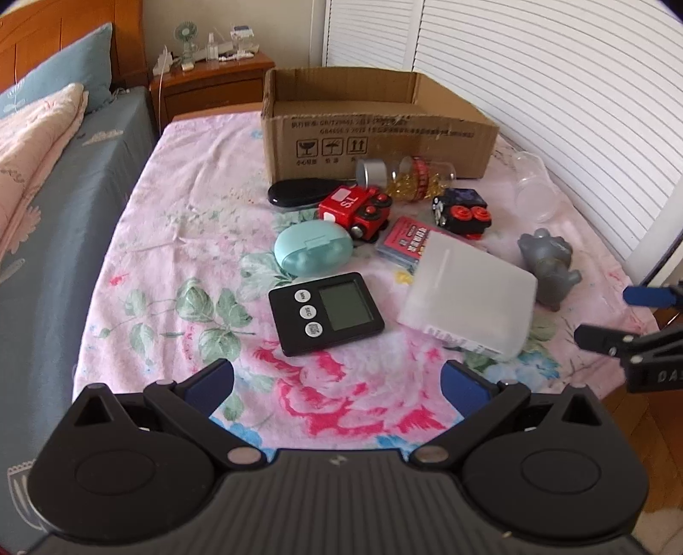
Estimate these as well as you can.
Someone sees this photo reflected in a mirror. Which half, right or left, should they look at to find the part of the white plastic container at (x=468, y=295)?
Answer:
Left
Where would you grab the white plastic container at (x=468, y=295), its left or right side, to pull it in toward the middle of the image?
Answer:
Left
